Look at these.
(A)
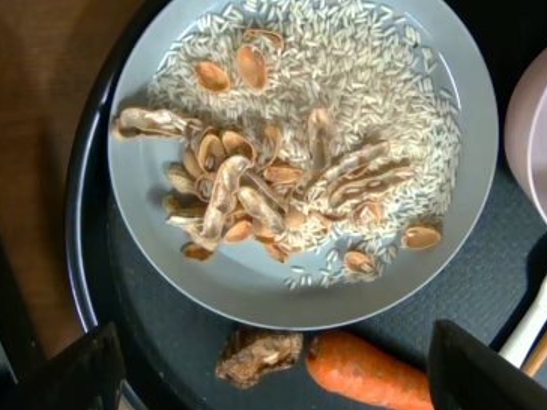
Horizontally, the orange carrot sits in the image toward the right.
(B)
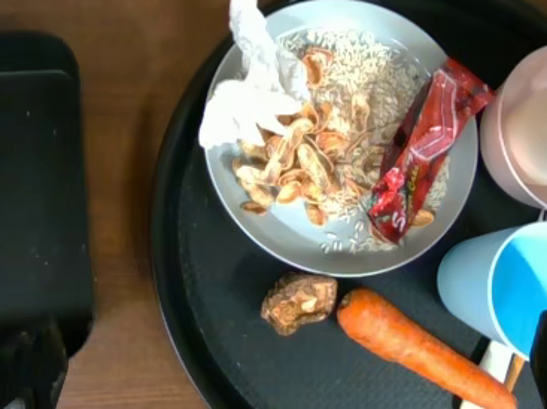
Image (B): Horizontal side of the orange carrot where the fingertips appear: left
